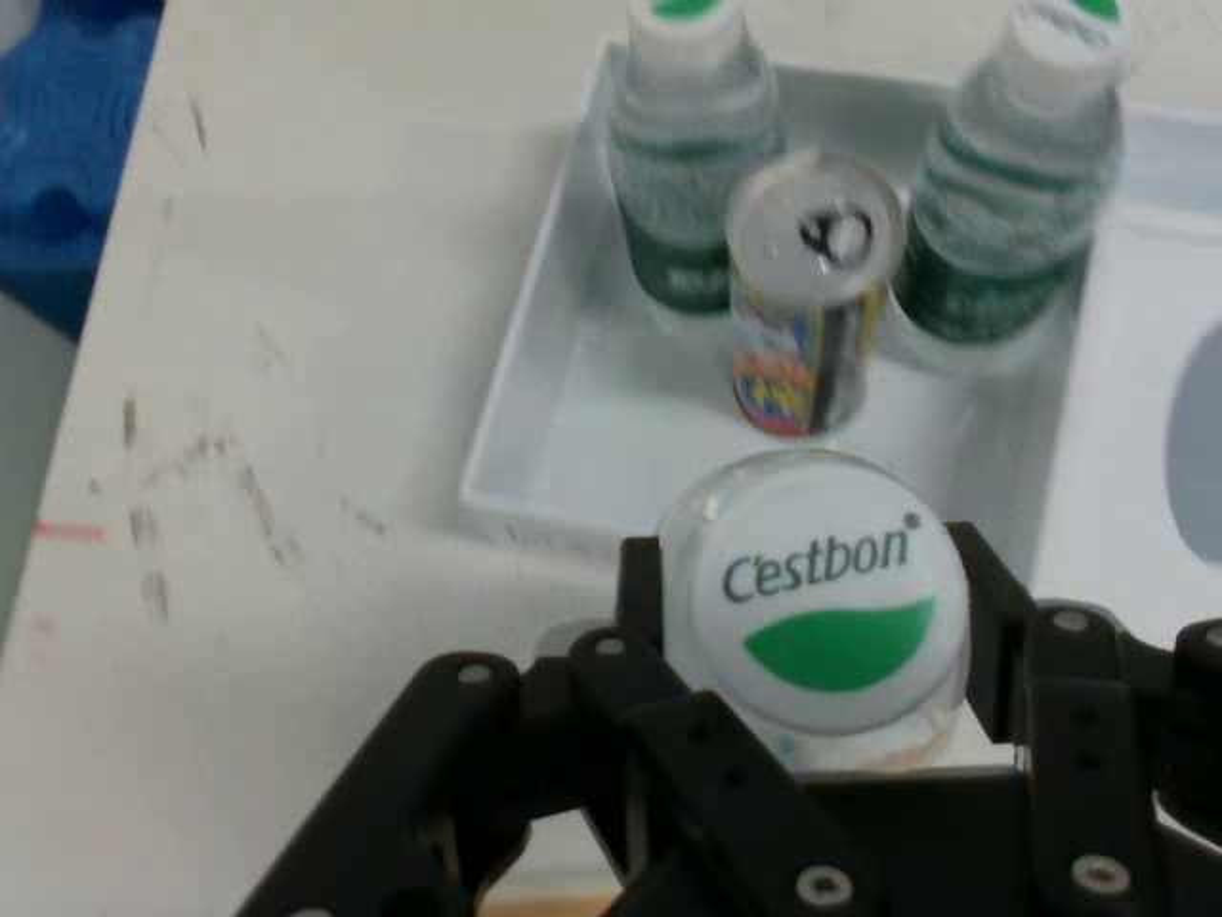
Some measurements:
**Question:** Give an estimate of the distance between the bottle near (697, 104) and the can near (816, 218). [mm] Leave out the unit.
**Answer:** 48

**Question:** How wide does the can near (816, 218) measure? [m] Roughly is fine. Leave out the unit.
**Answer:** 0.05

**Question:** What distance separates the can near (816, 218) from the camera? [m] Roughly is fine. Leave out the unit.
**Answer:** 0.34

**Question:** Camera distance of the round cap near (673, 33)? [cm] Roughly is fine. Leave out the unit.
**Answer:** 31

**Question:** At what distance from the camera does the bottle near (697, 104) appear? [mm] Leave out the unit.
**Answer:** 333

